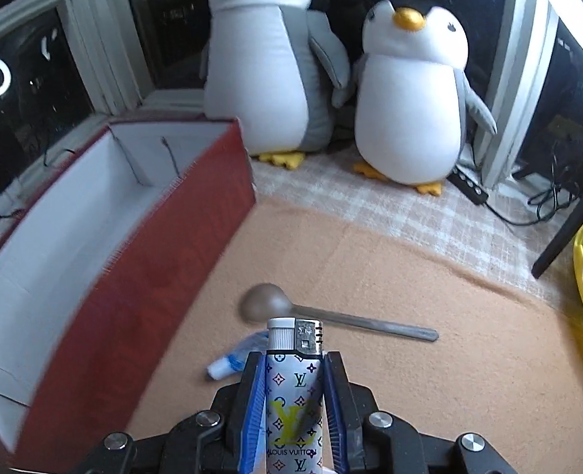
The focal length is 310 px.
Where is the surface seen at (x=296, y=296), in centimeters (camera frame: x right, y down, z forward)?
(0.4, 5.1, 25.6)

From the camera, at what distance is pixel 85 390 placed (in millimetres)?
144

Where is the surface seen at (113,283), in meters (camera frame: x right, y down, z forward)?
(-0.110, 0.025, 0.164)

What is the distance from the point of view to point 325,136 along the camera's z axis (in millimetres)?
366

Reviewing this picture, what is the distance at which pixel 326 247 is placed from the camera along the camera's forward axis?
28.9 centimetres

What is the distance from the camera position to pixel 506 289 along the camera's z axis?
241 mm

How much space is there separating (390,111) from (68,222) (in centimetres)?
37.3

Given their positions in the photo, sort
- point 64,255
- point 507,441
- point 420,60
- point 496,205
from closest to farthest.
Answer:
point 507,441 < point 420,60 < point 64,255 < point 496,205

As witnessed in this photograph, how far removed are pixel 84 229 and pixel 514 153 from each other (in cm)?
54.0

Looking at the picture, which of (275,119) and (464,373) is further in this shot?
(275,119)

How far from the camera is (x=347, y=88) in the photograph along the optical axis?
0.320 metres

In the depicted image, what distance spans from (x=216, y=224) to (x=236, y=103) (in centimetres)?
16.1

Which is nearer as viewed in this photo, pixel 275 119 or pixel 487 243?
pixel 487 243

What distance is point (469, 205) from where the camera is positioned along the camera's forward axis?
32.0 centimetres

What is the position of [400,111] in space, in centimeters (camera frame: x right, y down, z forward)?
(10.6, -12.7, 27.2)

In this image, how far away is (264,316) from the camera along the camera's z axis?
241mm

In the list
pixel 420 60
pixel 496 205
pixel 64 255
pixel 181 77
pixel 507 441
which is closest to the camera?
pixel 507 441

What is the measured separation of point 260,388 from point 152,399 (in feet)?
0.554

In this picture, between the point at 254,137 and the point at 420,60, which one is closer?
the point at 420,60

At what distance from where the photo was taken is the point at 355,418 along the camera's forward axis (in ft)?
0.228

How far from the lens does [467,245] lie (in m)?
0.282

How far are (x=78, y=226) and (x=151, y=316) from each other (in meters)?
0.200

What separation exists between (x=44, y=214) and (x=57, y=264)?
0.213 feet
